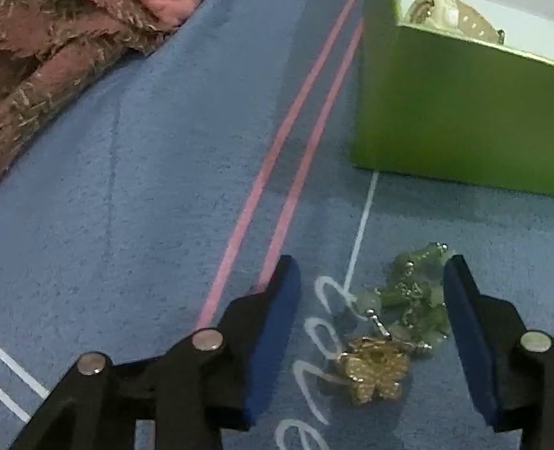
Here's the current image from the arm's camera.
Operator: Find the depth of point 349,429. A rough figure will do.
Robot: Approximately 12 cm
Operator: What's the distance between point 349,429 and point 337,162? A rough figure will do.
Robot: Approximately 11 cm
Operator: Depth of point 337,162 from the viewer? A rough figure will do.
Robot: Approximately 17 cm
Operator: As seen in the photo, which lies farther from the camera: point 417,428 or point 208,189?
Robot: Point 208,189
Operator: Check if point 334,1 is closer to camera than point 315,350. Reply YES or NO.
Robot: NO
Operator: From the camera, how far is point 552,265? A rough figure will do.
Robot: Approximately 14 cm
